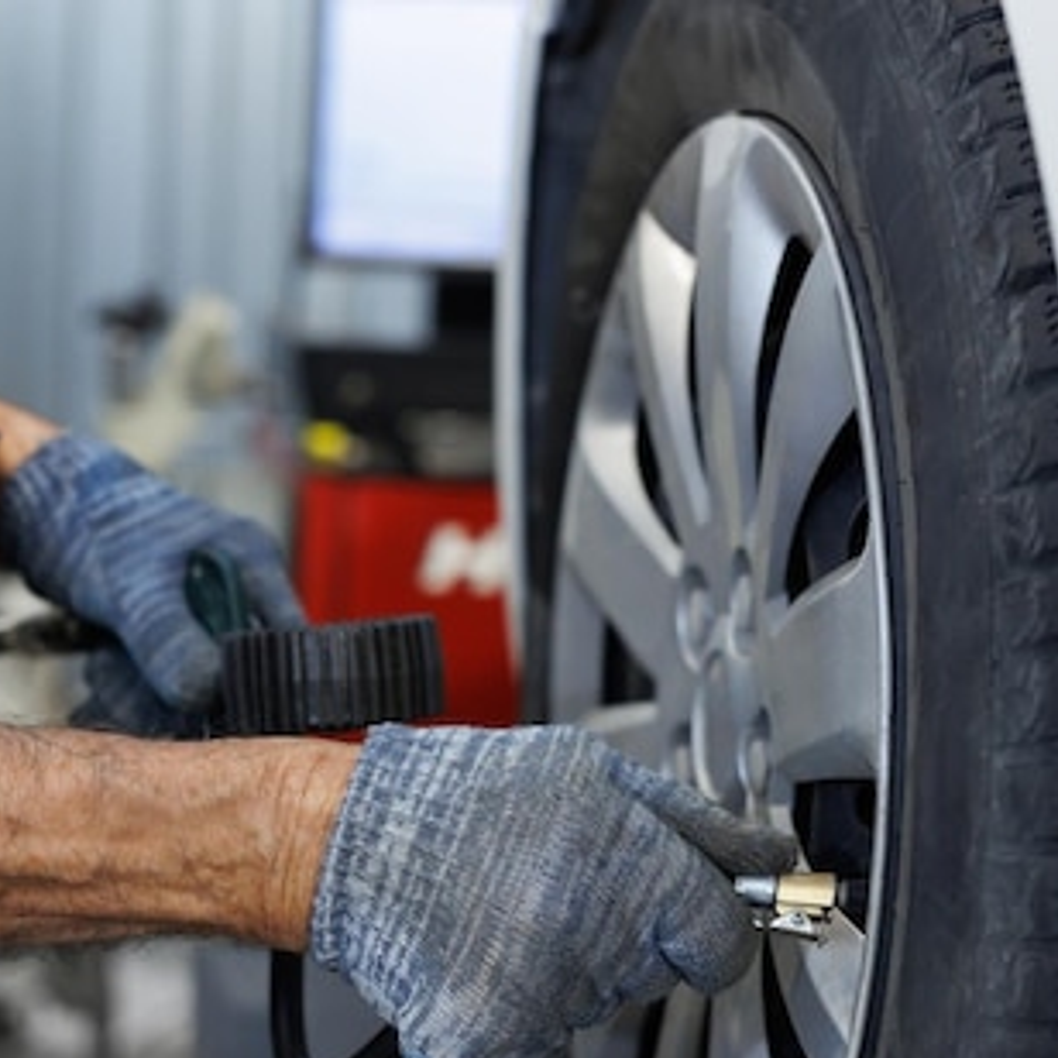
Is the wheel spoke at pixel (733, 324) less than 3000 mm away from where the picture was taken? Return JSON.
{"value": true}
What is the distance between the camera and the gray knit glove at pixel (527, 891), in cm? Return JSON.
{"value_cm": 119}
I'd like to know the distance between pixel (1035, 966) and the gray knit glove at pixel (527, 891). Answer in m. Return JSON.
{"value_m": 0.19}
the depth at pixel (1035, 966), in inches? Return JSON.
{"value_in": 42}
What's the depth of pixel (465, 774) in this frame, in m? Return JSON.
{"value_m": 1.20}
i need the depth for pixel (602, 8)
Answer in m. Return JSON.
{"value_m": 1.51}
